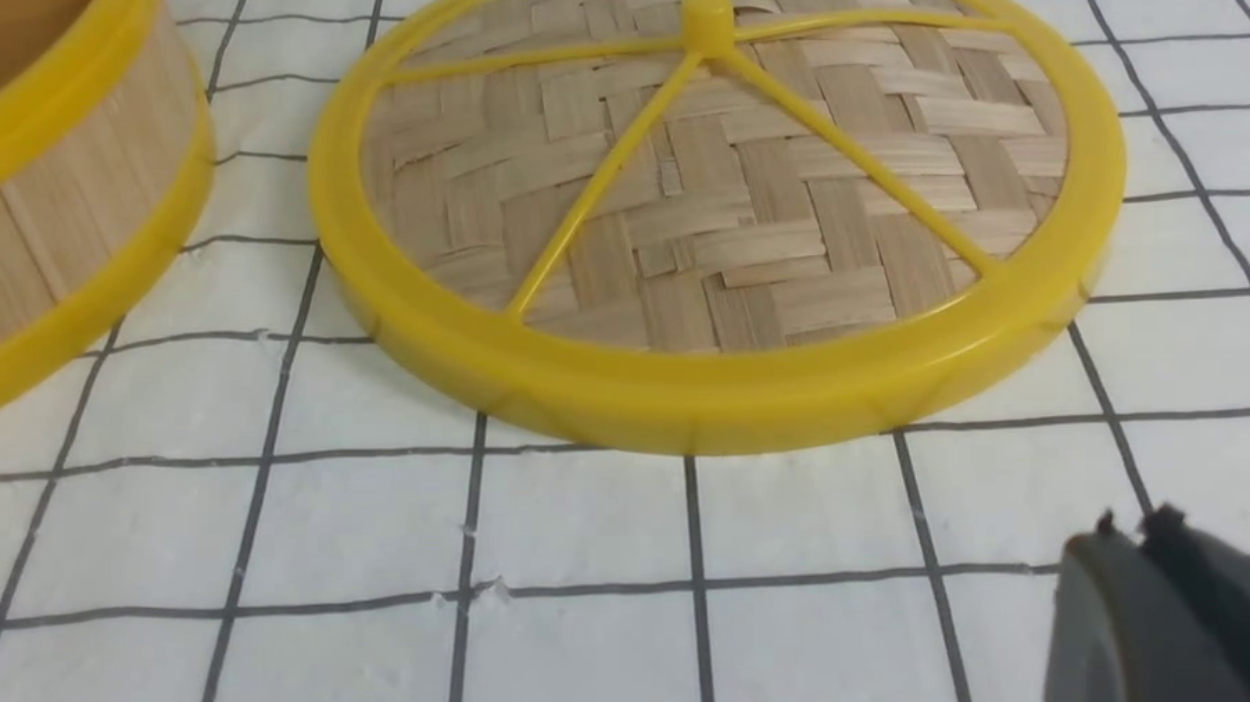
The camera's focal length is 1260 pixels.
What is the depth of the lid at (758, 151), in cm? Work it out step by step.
Actual size ≈ 18.9 cm
Edges: (361, 151), (1068, 151)
Apparent size = 1068 − 361 = 707 px
Distance = focal length × actual size / apparent size = 1260 × 18.9 / 707 = 33.7 cm
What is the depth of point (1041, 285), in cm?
29.3
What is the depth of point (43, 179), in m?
0.297
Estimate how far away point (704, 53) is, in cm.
33.7
